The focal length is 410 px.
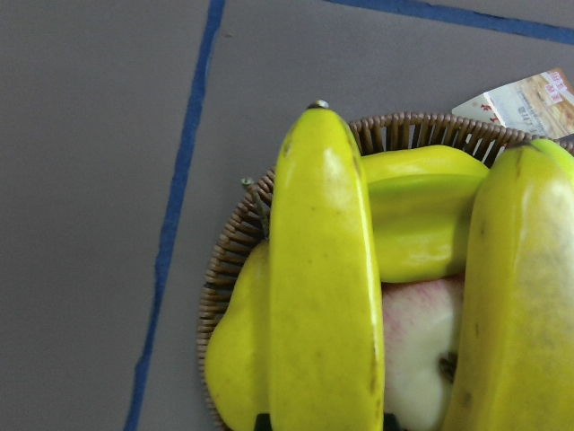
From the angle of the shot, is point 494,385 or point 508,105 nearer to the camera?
point 494,385

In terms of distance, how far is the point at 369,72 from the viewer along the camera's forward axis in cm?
26.1

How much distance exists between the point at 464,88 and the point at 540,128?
50 mm

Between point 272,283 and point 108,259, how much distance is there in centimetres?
16.8

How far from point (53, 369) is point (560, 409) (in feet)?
0.912

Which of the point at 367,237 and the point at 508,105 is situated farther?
the point at 508,105

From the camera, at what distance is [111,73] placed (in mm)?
270

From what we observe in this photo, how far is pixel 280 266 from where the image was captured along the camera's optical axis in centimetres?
13.7

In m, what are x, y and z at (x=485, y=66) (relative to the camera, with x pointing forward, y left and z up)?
(0.257, -0.123, 0.091)

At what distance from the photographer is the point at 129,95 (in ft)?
0.882

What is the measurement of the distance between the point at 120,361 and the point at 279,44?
0.743 ft

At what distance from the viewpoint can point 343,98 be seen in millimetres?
261

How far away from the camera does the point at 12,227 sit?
10.68 inches

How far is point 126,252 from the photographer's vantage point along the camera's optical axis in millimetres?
267

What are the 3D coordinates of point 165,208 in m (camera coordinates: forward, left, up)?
(0.266, 0.079, 0.003)

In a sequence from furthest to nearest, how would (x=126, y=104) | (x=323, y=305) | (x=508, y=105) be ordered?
(x=126, y=104) → (x=508, y=105) → (x=323, y=305)

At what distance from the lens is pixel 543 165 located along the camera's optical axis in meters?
0.151

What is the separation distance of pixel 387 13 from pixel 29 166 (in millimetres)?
251

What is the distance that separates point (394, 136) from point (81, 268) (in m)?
0.211

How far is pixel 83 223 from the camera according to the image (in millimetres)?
269

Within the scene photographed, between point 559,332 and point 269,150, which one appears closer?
point 559,332

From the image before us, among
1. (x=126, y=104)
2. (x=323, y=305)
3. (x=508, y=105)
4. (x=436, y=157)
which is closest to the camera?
(x=323, y=305)

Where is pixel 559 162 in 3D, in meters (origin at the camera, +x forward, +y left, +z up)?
(0.154, -0.101, 0.019)
